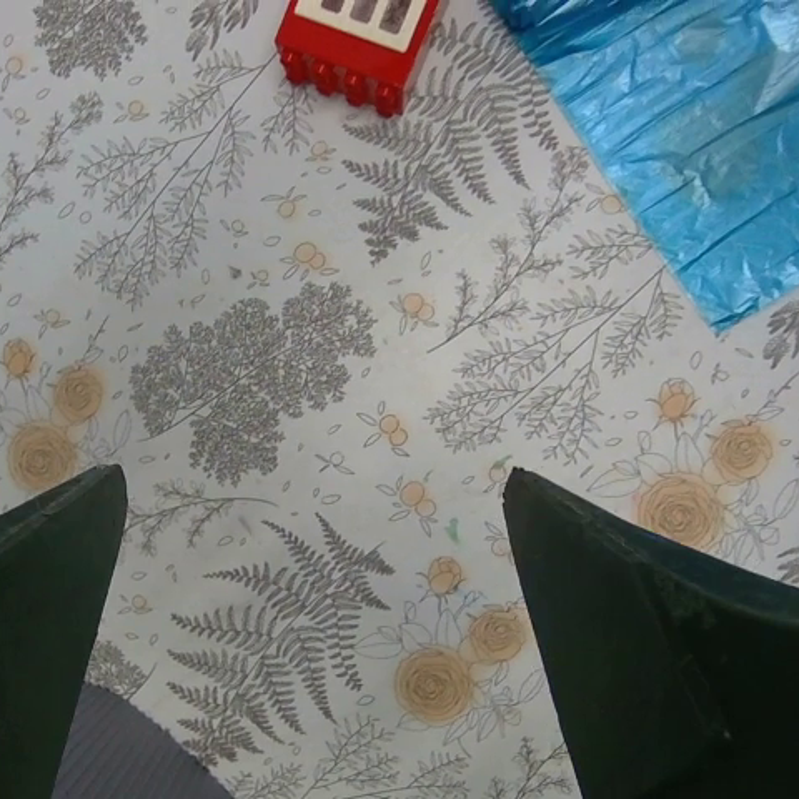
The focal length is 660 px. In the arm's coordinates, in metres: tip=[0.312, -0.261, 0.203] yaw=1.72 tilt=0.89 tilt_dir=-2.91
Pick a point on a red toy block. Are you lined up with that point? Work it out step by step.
Red toy block: at (355, 49)
Going straight down, the gripper lands at: (355, 444)
Offset right in the picture ~ 0.001 m
Offset up in the picture ~ 0.180 m
Picture right, in the arm's axes = (cos(yaw), sin(yaw)) = (cos(1.72), sin(1.72)) = (-0.149, 0.989)
Picture up, in the arm's axes = (-sin(yaw), cos(yaw)) = (-0.989, -0.149)
Move = offset right * picture right + offset up * picture up = 0.001 * (-0.149, 0.989) + 0.180 * (-0.989, -0.149) = (-0.178, -0.026) m
New position = tip + move = (0.312, -0.261) + (-0.178, -0.026) = (0.134, -0.287) m
Length of the move = sqrt((-0.178)**2 + (-0.026)**2) = 0.180 m
Lined up (within 0.02 m)? 0.180 >= 0.02, so no
